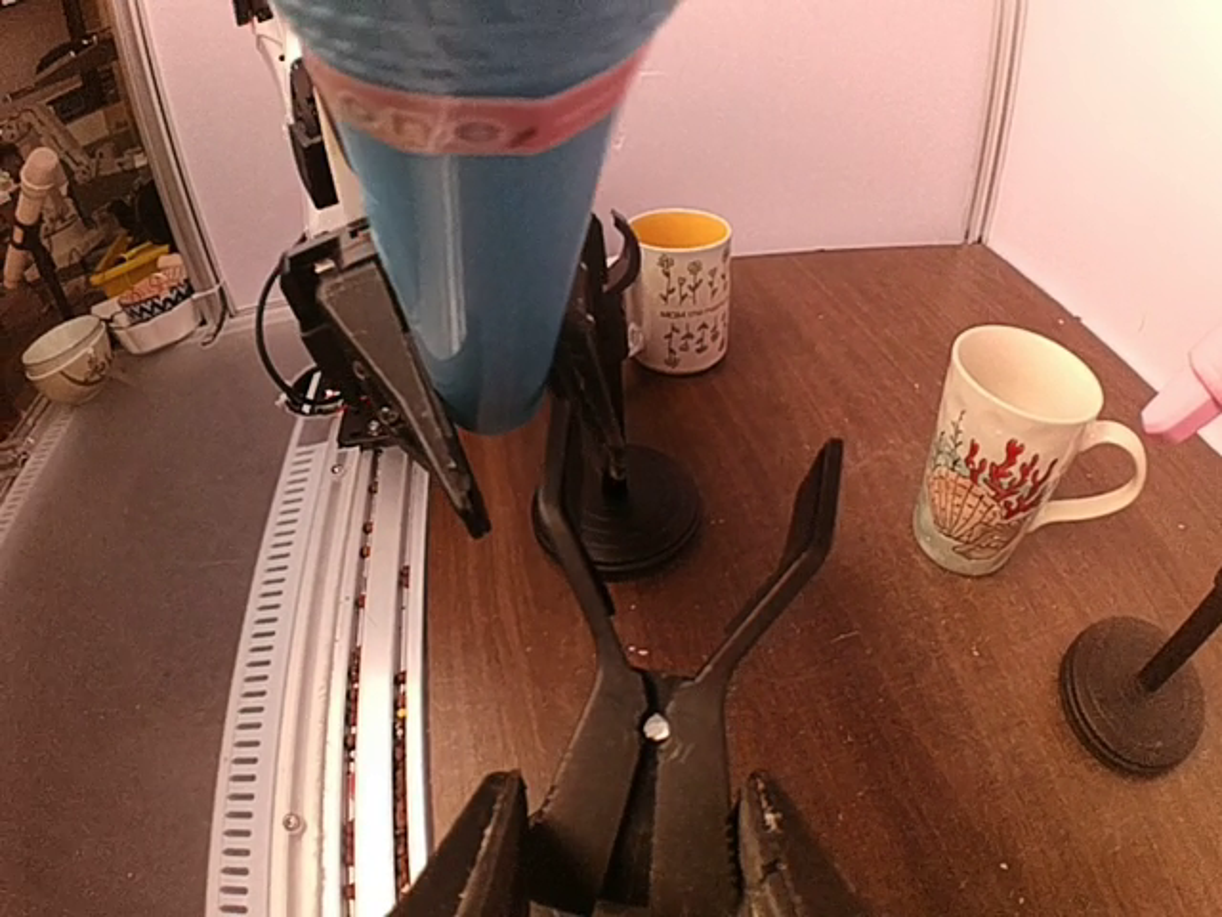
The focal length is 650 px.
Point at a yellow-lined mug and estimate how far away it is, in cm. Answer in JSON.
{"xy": [678, 287], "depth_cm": 48.6}
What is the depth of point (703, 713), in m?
0.091
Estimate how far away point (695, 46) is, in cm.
60.8
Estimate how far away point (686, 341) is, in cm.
52.0
